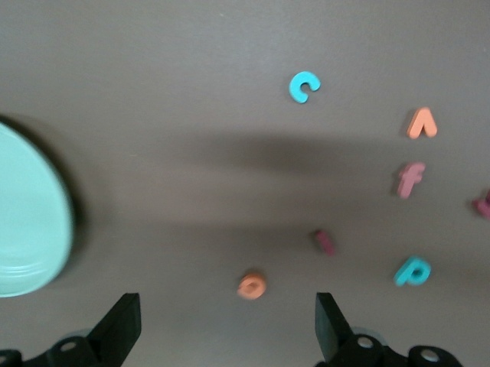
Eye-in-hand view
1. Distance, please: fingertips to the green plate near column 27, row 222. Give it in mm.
261
